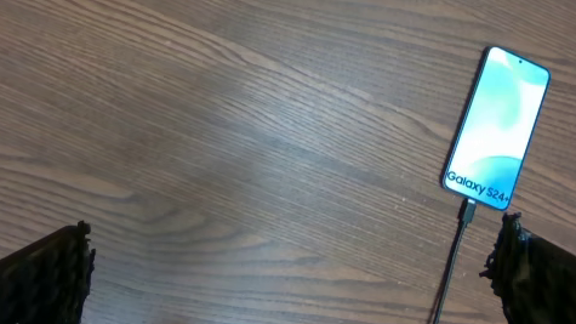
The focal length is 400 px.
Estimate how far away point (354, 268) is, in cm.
37.8
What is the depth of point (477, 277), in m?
0.394
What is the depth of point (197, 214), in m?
0.361
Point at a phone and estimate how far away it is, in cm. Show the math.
Position in the image: (489, 151)
Opposite edges: (472, 198), (521, 57)
Apparent size = √((521 − 472)² + (198 − 57)²) = 149 px
True size ≈ 15.5 cm
Depth = focal length × true size / apparent size = 400 × 15.5 / 149 = 41.6 cm
